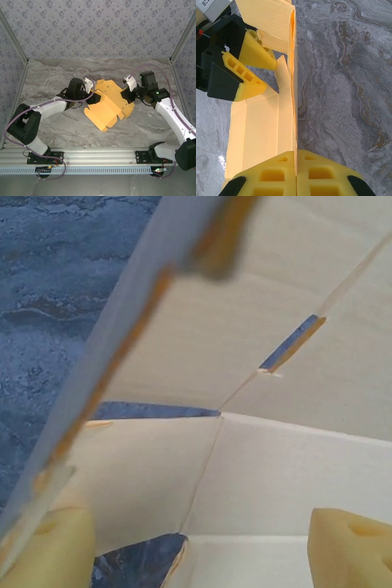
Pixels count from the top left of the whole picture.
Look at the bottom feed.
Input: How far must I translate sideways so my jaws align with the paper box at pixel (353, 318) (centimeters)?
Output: My estimate is 3.3 cm to the right.
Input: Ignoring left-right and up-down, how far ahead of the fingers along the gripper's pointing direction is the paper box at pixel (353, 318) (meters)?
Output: About 0.019 m, forward only.
